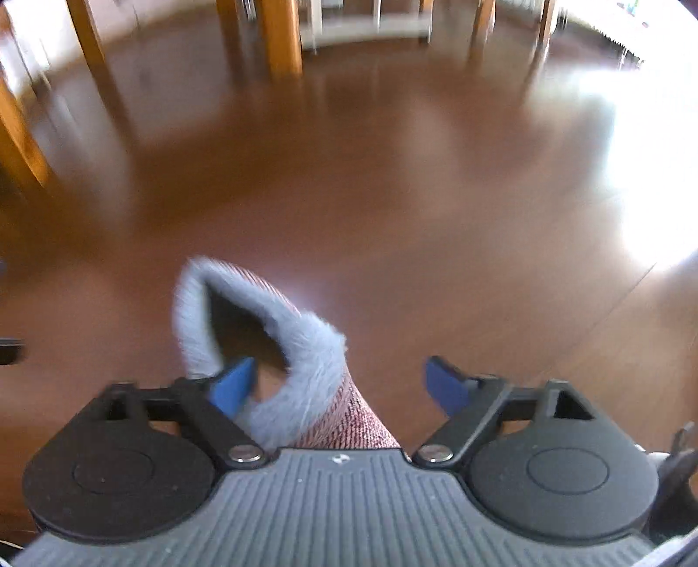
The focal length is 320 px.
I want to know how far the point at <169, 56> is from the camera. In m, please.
The point at <169, 56> has a depth from the camera of 0.703 m.
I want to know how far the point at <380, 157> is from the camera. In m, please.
The point at <380, 157> has a depth from the camera of 0.408 m.
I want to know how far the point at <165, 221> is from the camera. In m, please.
The point at <165, 221> has a depth from the camera of 0.359 m.
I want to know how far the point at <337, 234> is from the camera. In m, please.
The point at <337, 234> has a depth from the camera of 0.343 m.
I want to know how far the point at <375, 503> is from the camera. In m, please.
The point at <375, 503> has a depth from the camera of 0.044 m.
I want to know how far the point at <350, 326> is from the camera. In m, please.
The point at <350, 326> has a depth from the camera of 0.291 m.
